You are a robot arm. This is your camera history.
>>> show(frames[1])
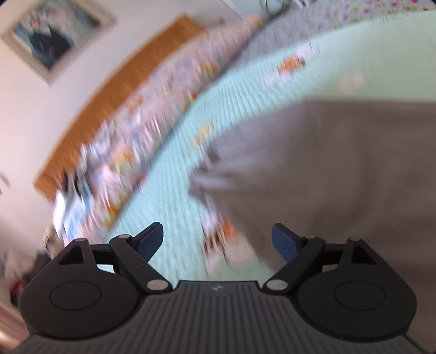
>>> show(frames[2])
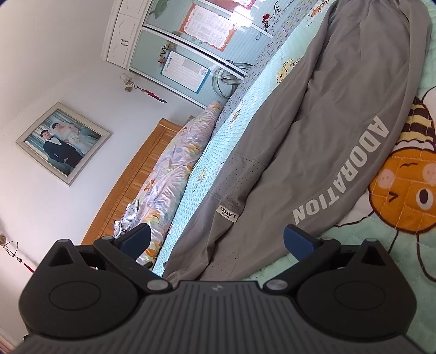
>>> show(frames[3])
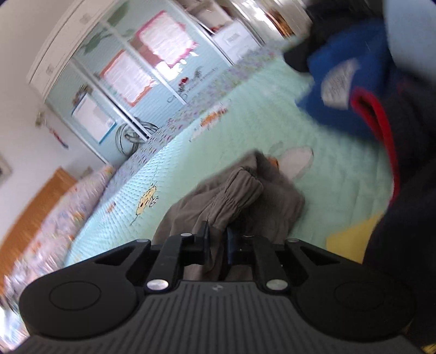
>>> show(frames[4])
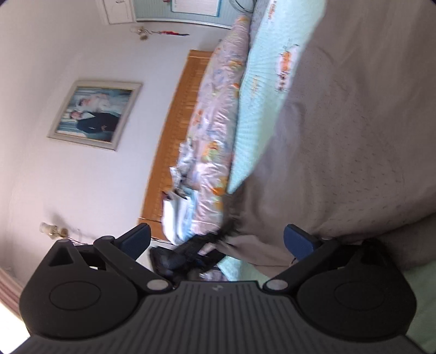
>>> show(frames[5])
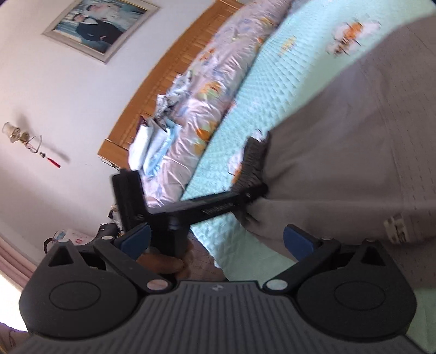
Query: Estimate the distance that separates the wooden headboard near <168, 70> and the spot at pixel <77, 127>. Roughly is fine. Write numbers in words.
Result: seven hundred seventy-two millimetres
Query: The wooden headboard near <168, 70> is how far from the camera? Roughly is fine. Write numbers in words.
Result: one thousand two hundred sixty-one millimetres
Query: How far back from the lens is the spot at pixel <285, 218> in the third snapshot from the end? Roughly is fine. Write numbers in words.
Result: one hundred fifty-six millimetres
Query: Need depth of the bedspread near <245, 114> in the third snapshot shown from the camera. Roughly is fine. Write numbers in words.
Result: four hundred fifty-six millimetres
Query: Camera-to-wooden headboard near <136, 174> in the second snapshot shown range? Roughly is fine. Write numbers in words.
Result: one thousand six hundred eighty-nine millimetres
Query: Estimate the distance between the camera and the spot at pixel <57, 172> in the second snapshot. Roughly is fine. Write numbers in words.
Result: one thousand four hundred twenty-three millimetres
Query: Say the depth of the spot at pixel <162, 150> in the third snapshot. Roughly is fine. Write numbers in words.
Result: eight hundred thirty-two millimetres
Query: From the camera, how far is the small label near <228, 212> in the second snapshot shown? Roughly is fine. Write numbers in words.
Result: three hundred ten millimetres
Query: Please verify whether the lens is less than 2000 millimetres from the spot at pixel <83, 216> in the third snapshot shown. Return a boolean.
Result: true
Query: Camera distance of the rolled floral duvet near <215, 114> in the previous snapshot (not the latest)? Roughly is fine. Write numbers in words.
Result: one thousand one millimetres
